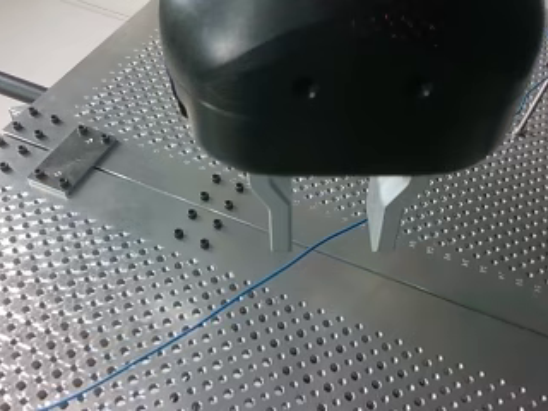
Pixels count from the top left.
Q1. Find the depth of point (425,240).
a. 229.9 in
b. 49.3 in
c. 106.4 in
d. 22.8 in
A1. d

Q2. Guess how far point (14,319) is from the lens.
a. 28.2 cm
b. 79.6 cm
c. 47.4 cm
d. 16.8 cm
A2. c

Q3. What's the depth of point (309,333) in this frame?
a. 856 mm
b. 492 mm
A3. b

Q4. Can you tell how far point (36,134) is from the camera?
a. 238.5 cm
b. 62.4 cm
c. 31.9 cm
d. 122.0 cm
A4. b

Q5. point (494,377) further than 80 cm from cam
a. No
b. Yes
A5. a

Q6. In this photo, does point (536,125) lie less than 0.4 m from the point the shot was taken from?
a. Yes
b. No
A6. b

